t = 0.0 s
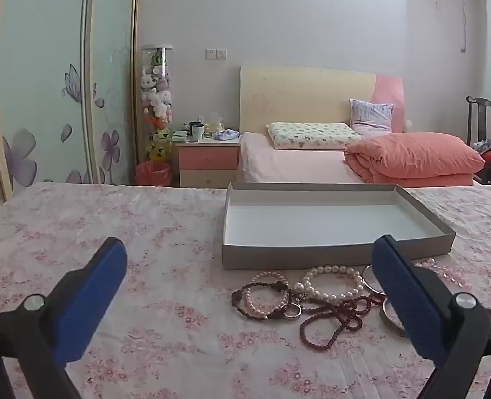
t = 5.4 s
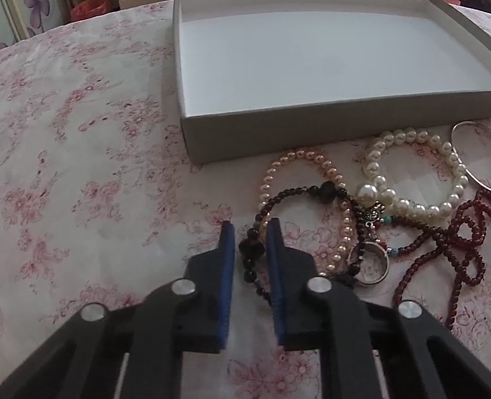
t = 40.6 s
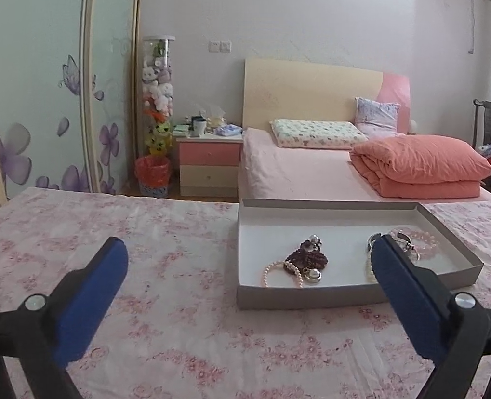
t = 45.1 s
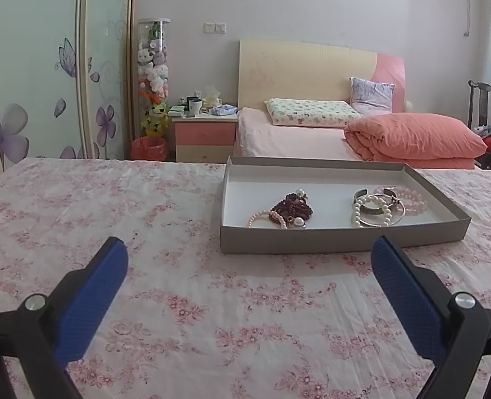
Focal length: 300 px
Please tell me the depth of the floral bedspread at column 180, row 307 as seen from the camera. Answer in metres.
0.24 meters
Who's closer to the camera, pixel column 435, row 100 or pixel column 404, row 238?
pixel column 404, row 238
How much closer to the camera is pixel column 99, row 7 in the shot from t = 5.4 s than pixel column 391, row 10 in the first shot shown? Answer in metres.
0.68 meters
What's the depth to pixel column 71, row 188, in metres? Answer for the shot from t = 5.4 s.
0.15 meters
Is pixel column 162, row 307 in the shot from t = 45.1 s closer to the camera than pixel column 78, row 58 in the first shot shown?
yep
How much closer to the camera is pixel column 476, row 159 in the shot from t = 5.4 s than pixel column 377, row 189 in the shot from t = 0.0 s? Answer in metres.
0.37 meters
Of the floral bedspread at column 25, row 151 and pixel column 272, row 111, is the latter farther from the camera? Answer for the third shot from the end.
nope
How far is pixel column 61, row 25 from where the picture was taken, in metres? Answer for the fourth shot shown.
1.02 meters
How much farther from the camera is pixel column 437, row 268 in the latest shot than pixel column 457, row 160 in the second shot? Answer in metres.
0.13 meters
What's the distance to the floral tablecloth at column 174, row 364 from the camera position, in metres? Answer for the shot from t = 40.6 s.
0.23 meters
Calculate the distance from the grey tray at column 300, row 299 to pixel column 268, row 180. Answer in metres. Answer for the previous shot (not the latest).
1.16 meters
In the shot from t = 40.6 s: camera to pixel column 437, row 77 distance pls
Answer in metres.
2.22 meters
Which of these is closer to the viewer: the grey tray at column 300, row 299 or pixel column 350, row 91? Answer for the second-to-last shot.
the grey tray at column 300, row 299
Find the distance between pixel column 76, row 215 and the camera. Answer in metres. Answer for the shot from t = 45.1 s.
0.35 meters
